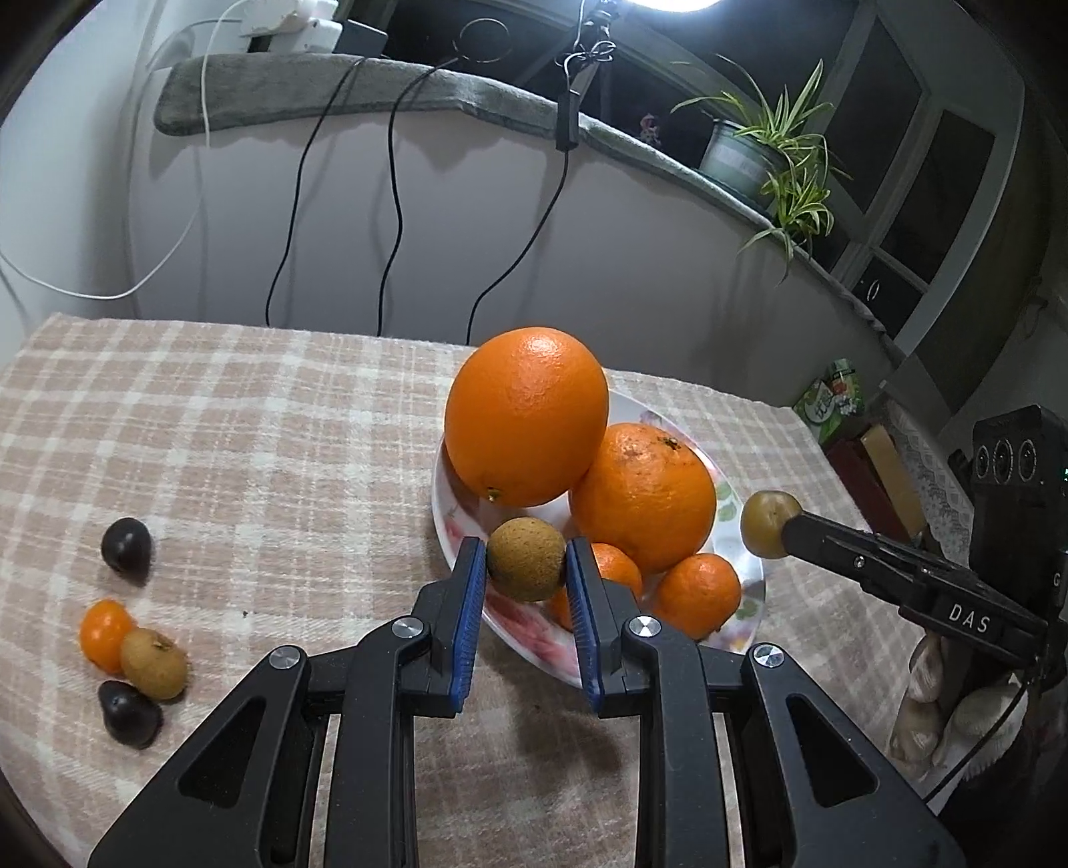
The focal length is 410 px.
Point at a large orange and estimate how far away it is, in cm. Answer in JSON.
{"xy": [528, 399], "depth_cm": 14.1}
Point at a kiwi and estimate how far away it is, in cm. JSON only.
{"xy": [524, 549], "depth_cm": 11.7}
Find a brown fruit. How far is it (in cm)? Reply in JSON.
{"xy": [765, 511], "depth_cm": 16.0}
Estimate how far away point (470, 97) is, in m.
0.268
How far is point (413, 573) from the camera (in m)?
0.161
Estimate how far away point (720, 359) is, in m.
0.632
